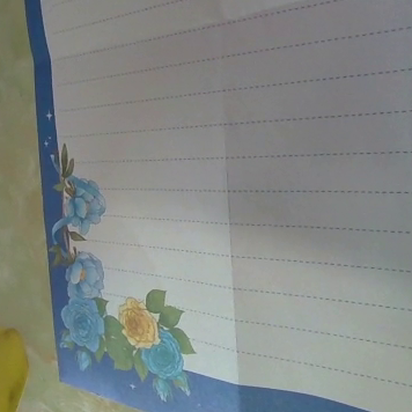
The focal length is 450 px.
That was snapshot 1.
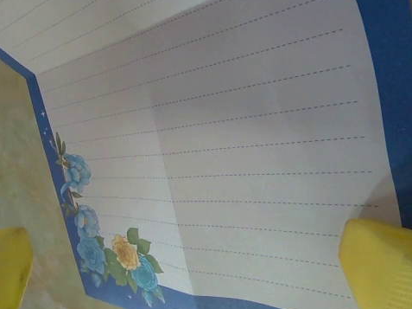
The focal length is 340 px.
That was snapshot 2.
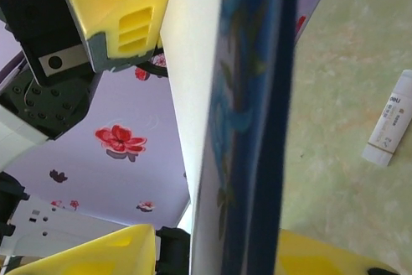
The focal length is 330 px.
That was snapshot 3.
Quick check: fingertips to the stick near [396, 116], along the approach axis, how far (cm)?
21
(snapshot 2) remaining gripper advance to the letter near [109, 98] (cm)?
7
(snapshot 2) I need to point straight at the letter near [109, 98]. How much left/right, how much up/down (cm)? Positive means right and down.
-3, -1
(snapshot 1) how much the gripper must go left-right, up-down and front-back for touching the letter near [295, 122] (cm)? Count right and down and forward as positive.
1, -3, 4
